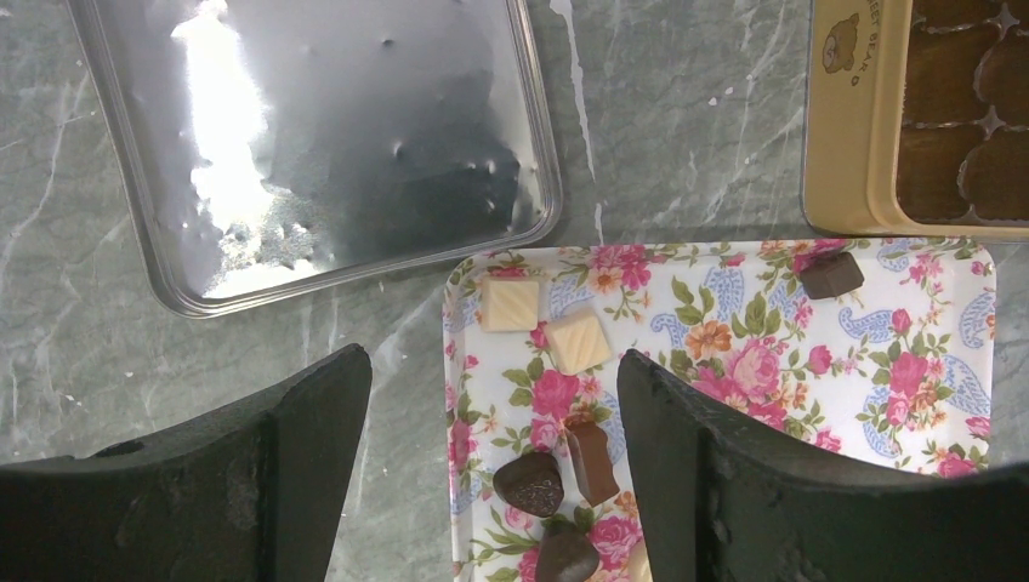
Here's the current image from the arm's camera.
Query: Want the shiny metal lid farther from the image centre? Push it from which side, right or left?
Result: Right
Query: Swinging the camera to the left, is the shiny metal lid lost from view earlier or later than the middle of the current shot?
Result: Later
